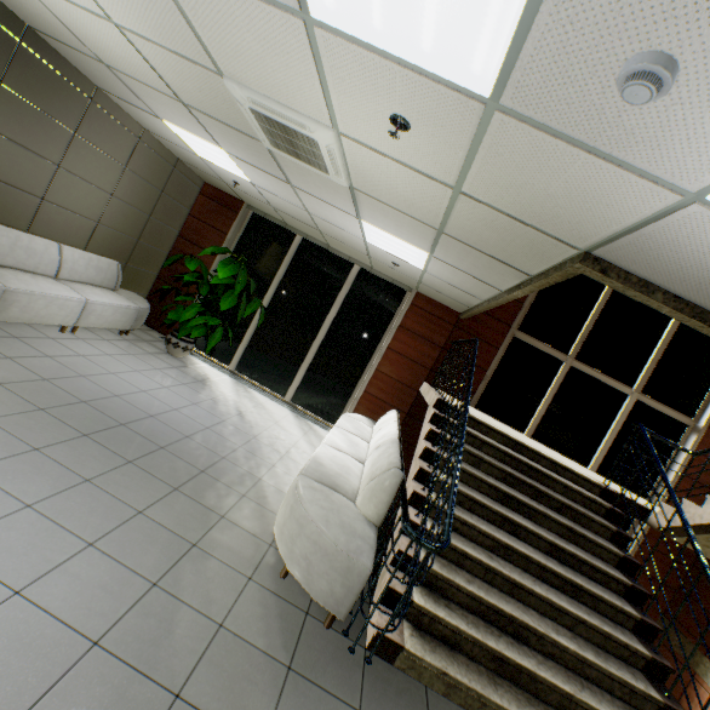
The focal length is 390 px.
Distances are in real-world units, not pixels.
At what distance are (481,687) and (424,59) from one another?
13.1ft

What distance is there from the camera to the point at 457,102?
1.90 metres

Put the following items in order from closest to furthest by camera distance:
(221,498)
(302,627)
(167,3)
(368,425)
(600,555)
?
(167,3) → (302,627) → (221,498) → (600,555) → (368,425)

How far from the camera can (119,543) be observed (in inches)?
106

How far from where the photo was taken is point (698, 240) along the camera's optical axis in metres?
1.98

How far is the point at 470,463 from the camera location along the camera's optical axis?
15.8 ft

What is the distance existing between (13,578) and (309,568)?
69.1 inches

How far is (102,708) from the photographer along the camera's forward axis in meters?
1.81

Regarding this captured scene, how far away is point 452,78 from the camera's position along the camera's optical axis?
176cm

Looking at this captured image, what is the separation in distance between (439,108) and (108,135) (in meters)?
5.78

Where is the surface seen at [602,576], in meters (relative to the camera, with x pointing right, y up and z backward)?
(2.62, -2.33, -4.13)

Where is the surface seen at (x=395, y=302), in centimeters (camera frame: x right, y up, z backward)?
(84, 110, -798)

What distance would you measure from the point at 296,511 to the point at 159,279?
272 inches

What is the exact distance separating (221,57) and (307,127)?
2.34 ft

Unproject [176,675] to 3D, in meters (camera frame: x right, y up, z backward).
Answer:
(-0.94, -1.69, -2.09)

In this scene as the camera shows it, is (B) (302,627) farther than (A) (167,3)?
Yes

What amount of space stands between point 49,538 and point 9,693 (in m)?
0.94

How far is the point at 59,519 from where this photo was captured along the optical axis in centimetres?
264

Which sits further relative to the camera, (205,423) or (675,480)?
(675,480)

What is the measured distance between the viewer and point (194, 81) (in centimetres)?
332

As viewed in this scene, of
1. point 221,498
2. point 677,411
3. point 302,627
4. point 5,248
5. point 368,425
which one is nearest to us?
point 302,627

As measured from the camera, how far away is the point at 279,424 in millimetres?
6623

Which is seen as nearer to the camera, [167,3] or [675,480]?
[167,3]
